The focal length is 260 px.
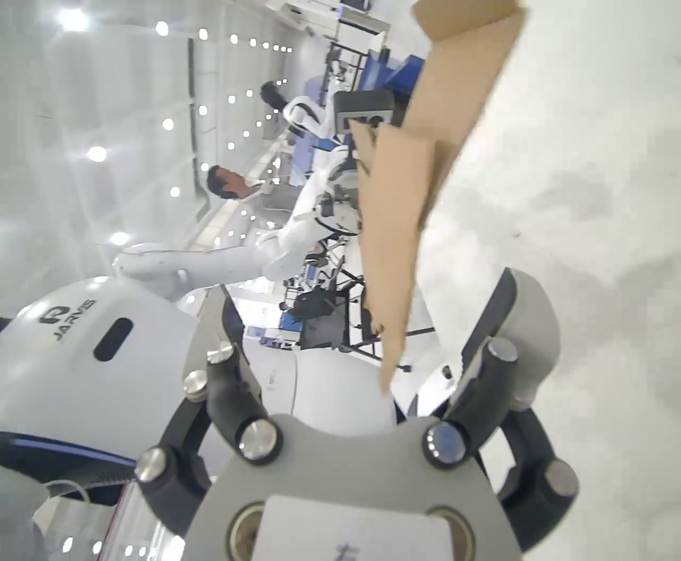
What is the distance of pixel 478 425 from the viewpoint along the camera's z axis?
0.199 feet

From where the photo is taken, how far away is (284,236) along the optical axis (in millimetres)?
577

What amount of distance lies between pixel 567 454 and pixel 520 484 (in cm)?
23.0

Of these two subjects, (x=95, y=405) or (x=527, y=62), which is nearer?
(x=95, y=405)

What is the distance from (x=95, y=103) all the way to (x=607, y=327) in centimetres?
492.9

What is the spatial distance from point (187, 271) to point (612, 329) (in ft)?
2.23

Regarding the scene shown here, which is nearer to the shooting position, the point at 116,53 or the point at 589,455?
the point at 589,455

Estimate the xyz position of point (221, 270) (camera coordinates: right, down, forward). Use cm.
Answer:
(-29.6, 0.6, 58.7)

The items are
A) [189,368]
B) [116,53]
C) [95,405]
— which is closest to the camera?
[189,368]

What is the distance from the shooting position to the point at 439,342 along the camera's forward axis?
45.6 cm

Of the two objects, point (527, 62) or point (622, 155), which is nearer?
point (622, 155)

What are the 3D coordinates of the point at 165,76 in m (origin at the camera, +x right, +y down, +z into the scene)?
(-3.015, -3.136, 3.872)

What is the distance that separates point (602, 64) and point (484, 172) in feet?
0.58

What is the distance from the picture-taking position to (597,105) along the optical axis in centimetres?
24.4

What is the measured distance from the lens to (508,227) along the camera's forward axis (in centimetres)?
33.0

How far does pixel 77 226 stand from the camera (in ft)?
10.03

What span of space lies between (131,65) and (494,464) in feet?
17.68

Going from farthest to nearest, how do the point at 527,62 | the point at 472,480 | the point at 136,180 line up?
the point at 136,180 → the point at 527,62 → the point at 472,480

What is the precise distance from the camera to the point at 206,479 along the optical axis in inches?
2.61

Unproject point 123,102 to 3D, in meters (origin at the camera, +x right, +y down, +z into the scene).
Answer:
(-3.210, -2.346, 3.302)

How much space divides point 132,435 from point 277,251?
40.5 cm

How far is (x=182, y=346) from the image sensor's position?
37.4 cm

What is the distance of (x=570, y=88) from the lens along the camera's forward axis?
277 mm
